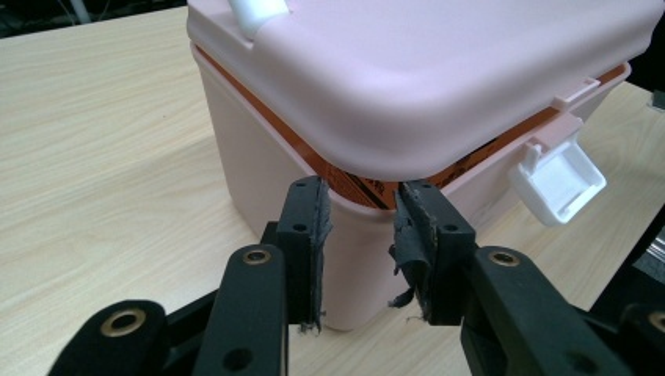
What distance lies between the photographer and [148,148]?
300 millimetres

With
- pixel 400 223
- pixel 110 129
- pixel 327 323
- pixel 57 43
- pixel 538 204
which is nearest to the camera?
pixel 400 223

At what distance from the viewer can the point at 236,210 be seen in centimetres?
26.3

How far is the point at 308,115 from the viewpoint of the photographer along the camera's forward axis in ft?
0.344

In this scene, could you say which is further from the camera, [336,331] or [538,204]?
[336,331]

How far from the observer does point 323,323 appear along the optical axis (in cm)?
20.5

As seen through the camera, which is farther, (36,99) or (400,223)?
(36,99)

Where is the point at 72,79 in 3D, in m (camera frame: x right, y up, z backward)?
(-0.278, 0.117, -0.361)

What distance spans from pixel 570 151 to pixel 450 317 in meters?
0.133

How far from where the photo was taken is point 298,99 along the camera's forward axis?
4.22 inches

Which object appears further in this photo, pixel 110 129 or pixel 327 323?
pixel 110 129

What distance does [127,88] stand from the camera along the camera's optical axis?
35.8 cm

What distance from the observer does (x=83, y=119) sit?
31.8cm

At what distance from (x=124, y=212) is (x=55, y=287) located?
6.3 cm

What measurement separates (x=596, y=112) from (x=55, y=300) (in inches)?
21.64

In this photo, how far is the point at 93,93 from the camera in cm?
34.7

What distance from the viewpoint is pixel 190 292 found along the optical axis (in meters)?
0.217

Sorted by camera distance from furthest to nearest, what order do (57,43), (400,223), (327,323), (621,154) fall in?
1. (57,43)
2. (621,154)
3. (327,323)
4. (400,223)

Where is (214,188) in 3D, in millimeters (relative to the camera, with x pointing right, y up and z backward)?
(-96, 0, -276)

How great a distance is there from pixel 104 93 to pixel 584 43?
40.1cm

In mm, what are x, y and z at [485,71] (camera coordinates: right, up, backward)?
(44, 34, -98)

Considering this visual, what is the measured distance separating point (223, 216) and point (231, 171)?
0.159 ft

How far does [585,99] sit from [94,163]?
344 millimetres
